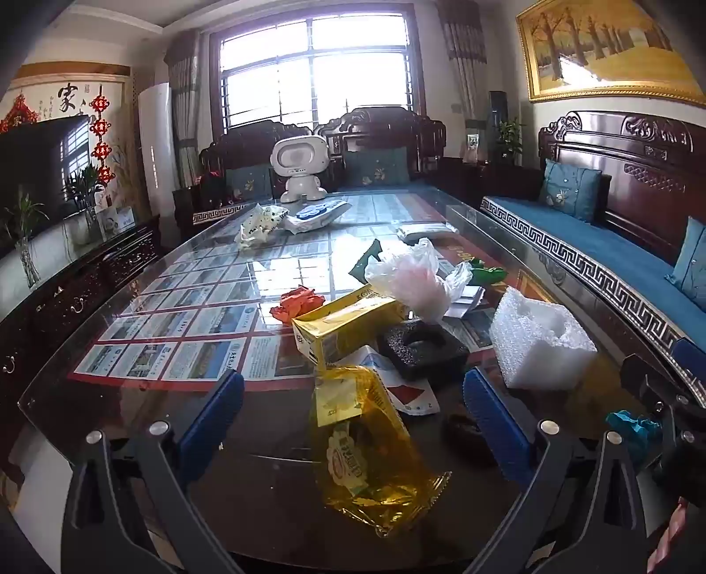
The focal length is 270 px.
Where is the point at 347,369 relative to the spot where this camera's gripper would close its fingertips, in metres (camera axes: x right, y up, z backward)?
(-0.004, -0.008, -0.020)

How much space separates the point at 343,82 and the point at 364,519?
2.750m

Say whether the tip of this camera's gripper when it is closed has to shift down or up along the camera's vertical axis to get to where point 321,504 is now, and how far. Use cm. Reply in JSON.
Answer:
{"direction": "down", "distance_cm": 10.5}

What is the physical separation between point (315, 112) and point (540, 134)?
192.3 centimetres

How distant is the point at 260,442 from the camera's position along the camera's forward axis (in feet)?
0.607

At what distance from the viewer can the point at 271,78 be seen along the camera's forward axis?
187.9 centimetres

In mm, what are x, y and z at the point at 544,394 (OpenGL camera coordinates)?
(176, -92, -194)

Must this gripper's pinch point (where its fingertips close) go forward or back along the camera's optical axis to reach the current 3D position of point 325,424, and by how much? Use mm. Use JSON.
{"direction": "forward", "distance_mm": 29}

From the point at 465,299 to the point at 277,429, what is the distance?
0.837 feet

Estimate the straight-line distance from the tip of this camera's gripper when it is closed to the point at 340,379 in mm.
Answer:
30

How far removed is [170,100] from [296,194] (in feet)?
6.883

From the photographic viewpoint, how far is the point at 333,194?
1.247m

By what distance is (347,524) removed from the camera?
127 millimetres

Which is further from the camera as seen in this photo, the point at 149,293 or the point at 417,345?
the point at 149,293

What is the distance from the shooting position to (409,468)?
0.134 m

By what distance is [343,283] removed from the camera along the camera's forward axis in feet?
1.366

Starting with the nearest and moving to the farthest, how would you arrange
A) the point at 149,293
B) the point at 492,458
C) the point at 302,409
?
1. the point at 492,458
2. the point at 302,409
3. the point at 149,293

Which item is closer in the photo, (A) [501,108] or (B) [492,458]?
(B) [492,458]

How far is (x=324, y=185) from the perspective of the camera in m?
1.684

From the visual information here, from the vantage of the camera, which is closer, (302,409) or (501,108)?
(302,409)

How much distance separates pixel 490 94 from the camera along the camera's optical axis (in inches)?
61.30

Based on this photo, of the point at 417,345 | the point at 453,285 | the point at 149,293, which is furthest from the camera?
the point at 149,293

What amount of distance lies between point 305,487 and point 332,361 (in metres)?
0.126

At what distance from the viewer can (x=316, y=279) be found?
17.04 inches

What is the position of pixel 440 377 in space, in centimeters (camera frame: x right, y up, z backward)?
(7.9, -7.6, -23.4)

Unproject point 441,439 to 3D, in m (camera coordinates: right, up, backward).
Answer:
(0.066, -0.110, -0.179)

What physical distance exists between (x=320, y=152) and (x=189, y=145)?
1.919 meters
